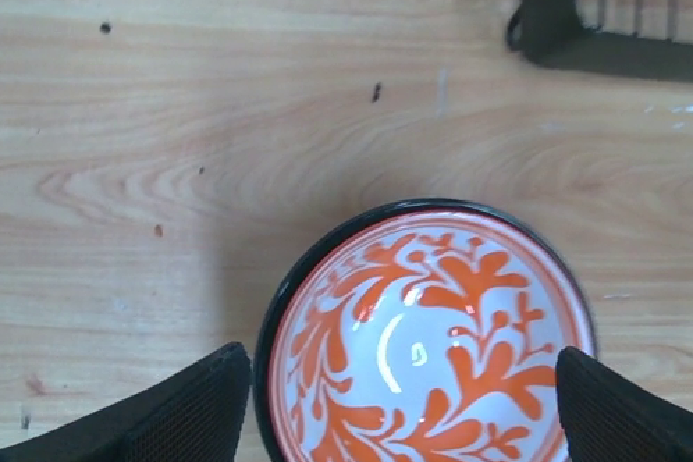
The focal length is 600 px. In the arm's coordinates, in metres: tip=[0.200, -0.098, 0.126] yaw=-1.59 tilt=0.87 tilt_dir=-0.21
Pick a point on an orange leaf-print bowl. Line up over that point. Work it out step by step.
Orange leaf-print bowl: pixel (423, 319)
Spot straight below the gripper: (351, 323)
Gap right in the image ≈ 0.031 m
Gap up in the image ≈ 0.002 m
Image right, in the arm's axes = (cos(yaw), sin(yaw)) = (cos(-1.59), sin(-1.59)) = (-0.019, -1.000)
Image up, in the arm's axes = (-sin(yaw), cos(yaw)) = (1.000, -0.019)
Move = gap right · image right + gap up · image up = 0.031 · (-0.019, -1.000) + 0.002 · (1.000, -0.019) = (0.001, -0.031) m
New position = tip + move = (0.200, -0.098) + (0.001, -0.031) = (0.201, -0.129) m
Distance to move = √(0.001² + (-0.031)²) = 0.031 m
Lined up before the move (within 0.02 m)? 0.031 ≥ 0.02, so no
